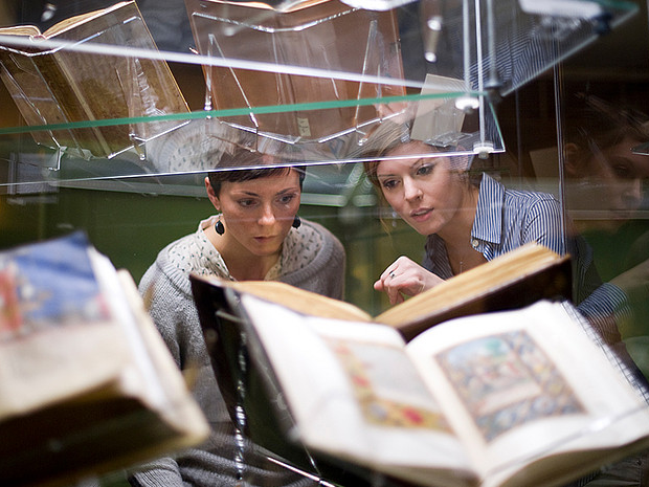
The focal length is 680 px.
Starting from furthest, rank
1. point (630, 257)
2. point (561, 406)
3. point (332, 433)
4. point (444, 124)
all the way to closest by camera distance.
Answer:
point (630, 257), point (444, 124), point (561, 406), point (332, 433)

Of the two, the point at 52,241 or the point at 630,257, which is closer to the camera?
the point at 52,241

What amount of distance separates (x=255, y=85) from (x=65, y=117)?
320 millimetres

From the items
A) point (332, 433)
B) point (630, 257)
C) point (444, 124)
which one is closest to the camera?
point (332, 433)

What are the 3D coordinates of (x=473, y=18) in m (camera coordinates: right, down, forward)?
(0.21, -0.31, 0.96)

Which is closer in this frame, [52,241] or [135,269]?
[52,241]

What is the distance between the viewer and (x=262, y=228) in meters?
1.13

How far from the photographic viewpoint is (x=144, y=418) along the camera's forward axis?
1.90 feet

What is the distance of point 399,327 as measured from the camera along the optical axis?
82 centimetres

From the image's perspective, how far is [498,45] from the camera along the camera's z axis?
0.90m

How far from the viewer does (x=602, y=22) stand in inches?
31.6

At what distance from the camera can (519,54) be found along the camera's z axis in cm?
90

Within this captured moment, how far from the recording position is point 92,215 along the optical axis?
3.74 feet

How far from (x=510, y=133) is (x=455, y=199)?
219 mm

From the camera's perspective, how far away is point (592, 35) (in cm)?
83

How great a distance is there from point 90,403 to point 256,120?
0.55m

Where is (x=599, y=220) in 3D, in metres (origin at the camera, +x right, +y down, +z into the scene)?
(0.53, -0.04, 1.35)

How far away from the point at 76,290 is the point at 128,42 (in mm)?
571

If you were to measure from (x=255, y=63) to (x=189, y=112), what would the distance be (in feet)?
0.40

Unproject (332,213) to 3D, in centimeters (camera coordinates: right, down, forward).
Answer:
(1, -5, 117)

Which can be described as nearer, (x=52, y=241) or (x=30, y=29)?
(x=52, y=241)

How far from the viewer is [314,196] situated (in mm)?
1153

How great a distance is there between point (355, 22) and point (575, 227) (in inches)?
24.0
